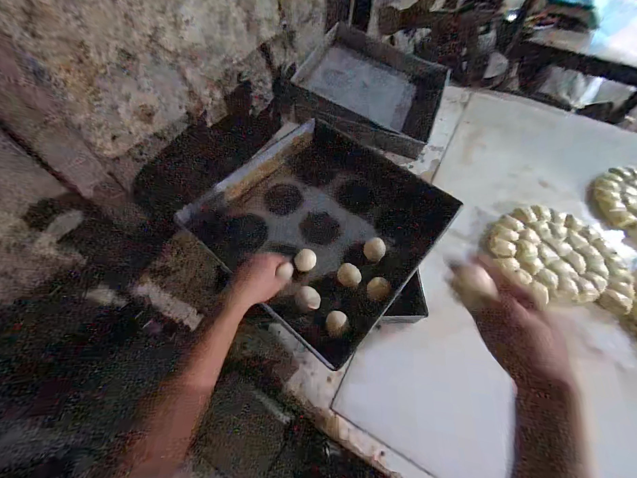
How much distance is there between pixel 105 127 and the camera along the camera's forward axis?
0.72 meters

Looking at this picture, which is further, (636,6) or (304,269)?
(636,6)

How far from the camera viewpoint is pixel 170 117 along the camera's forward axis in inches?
34.63

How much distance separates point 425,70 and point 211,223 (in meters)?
0.88

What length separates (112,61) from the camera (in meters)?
0.66

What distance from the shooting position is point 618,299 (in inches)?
21.87

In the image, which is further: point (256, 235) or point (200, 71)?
point (200, 71)

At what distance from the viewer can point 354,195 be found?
2.000 ft

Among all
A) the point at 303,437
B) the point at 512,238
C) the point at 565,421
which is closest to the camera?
the point at 565,421

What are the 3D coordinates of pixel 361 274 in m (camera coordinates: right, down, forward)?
(0.083, 0.069, 0.519)

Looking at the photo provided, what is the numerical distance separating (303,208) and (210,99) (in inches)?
25.84

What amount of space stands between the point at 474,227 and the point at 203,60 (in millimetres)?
961

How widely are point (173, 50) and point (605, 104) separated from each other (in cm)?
209.9

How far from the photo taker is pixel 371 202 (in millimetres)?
592

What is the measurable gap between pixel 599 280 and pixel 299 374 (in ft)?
2.16

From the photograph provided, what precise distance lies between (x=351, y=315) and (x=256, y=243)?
0.24 meters

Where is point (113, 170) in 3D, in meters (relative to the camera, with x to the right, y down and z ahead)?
(-0.597, -0.199, 0.782)

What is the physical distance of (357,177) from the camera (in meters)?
0.62

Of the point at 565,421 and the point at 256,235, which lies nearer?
the point at 565,421

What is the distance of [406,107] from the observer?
871 mm

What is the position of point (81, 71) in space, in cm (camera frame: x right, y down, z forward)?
(-55.3, -39.0, 62.4)

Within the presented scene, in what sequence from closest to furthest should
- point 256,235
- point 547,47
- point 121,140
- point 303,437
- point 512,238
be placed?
point 303,437 → point 256,235 → point 512,238 → point 121,140 → point 547,47

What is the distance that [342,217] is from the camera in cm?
59.9
